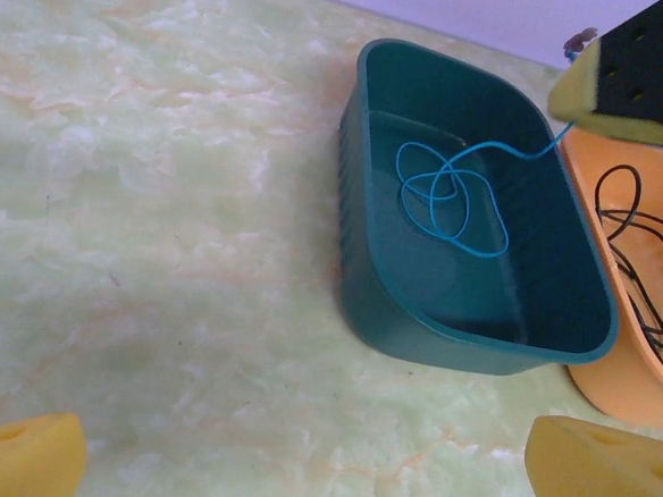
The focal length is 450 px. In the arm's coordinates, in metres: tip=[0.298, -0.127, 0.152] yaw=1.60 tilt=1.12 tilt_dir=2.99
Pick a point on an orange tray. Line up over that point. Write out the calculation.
Orange tray: pixel (623, 384)
Where the gripper would land: (204, 489)
Offset right in the picture ~ 0.241 m
Offset up in the picture ~ 0.066 m
Picture right, in the arm's axes = (cos(yaw), sin(yaw)) = (cos(1.60), sin(1.60)) = (-0.029, 1.000)
Picture up, in the arm's axes = (-sin(yaw), cos(yaw)) = (-1.000, -0.029)
Move = offset right * picture right + offset up * picture up = 0.241 * (-0.029, 1.000) + 0.066 * (-1.000, -0.029) = (-0.073, 0.239) m
Target = tip + move = (0.298, -0.127) + (-0.073, 0.239) = (0.225, 0.112) m
Distance to move = sqrt((-0.073)**2 + 0.239**2) = 0.250 m
Lined up before moving (within 0.02 m)? 0.250 >= 0.02, so no
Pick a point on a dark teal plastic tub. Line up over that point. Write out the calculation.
Dark teal plastic tub: pixel (431, 304)
Where the gripper would land: (204, 489)
Offset right in the picture ~ 0.136 m
Offset up in the picture ~ 0.119 m
Picture right, in the arm's axes = (cos(yaw), sin(yaw)) = (cos(1.60), sin(1.60)) = (-0.029, 1.000)
Picture up, in the arm's axes = (-sin(yaw), cos(yaw)) = (-1.000, -0.029)
Move = offset right * picture right + offset up * picture up = 0.136 * (-0.029, 1.000) + 0.119 * (-1.000, -0.029) = (-0.123, 0.133) m
Target = tip + move = (0.298, -0.127) + (-0.123, 0.133) = (0.175, 0.006) m
Distance to move = sqrt((-0.123)**2 + 0.133**2) = 0.181 m
Lined up before moving (within 0.02 m)? 0.181 >= 0.02, so no
